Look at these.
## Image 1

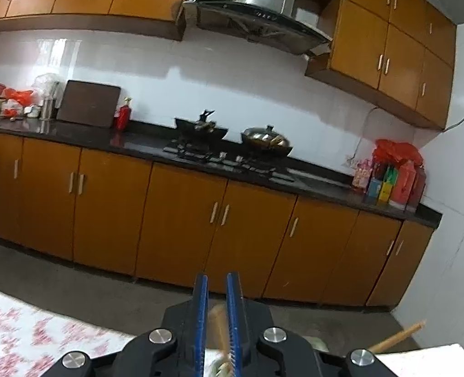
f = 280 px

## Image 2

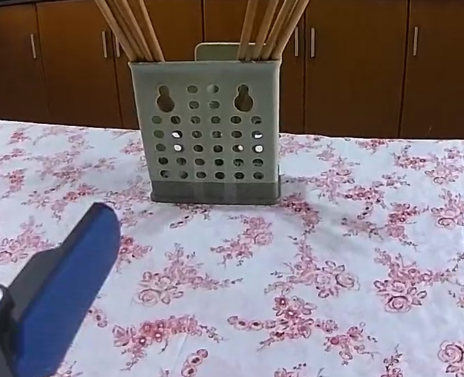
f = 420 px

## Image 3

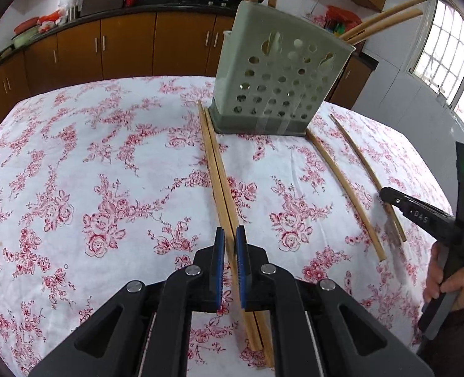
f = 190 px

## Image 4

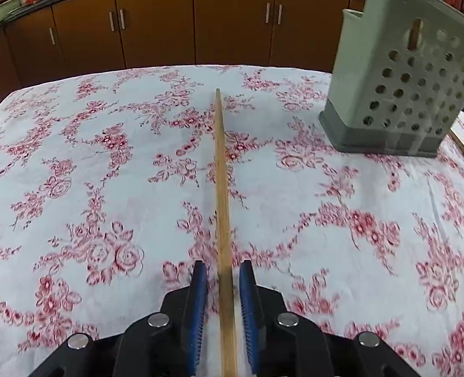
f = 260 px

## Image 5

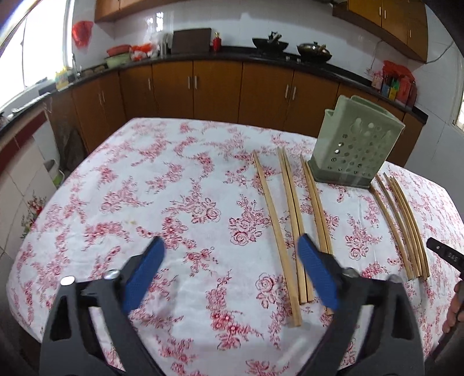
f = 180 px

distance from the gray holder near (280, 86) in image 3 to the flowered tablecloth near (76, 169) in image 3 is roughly 0.22 m
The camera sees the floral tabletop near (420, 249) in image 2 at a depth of 0.33 m.
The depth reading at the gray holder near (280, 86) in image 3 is 0.17 m.
